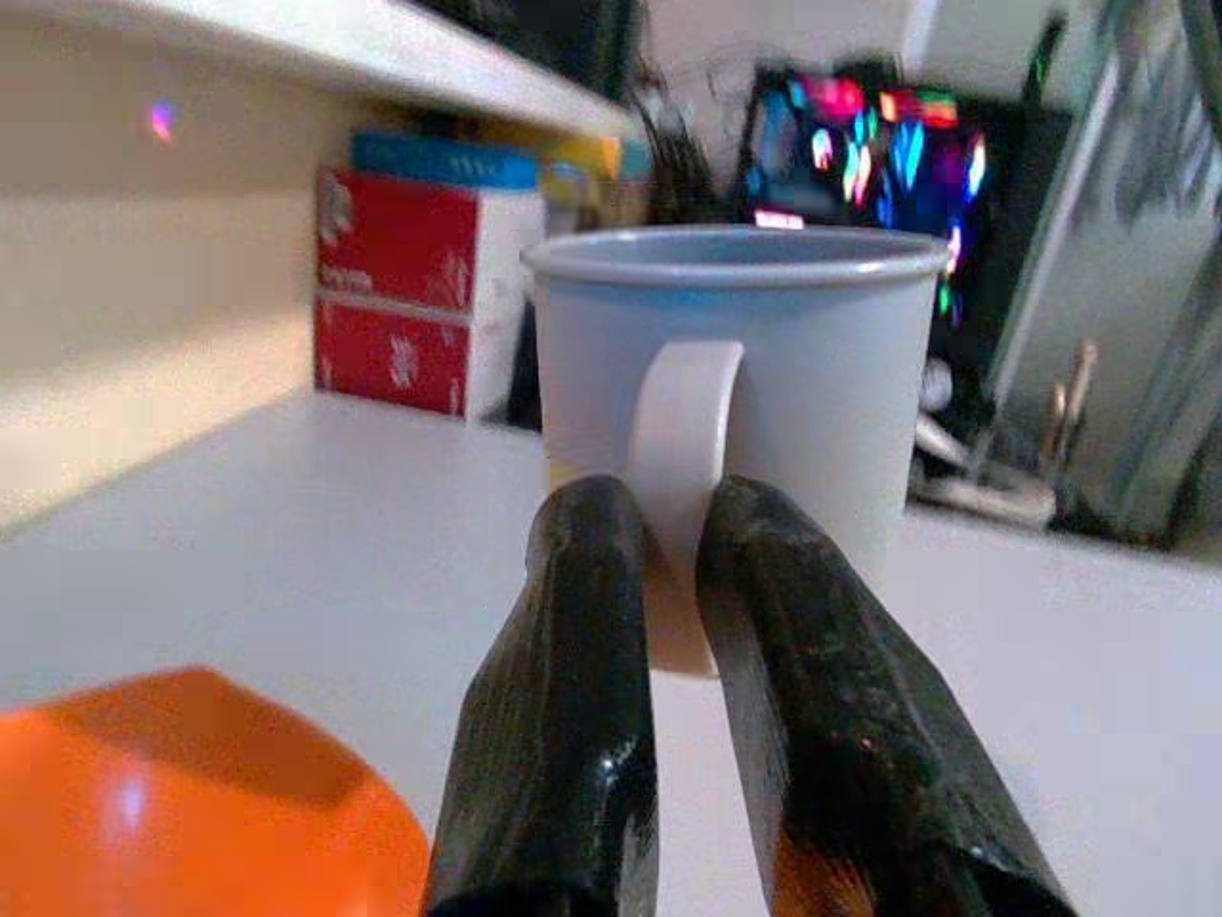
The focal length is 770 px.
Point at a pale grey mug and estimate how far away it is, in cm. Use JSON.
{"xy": [726, 383], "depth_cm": 10.3}
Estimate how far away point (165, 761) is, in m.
0.253
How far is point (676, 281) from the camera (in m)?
0.110
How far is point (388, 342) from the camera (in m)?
0.703
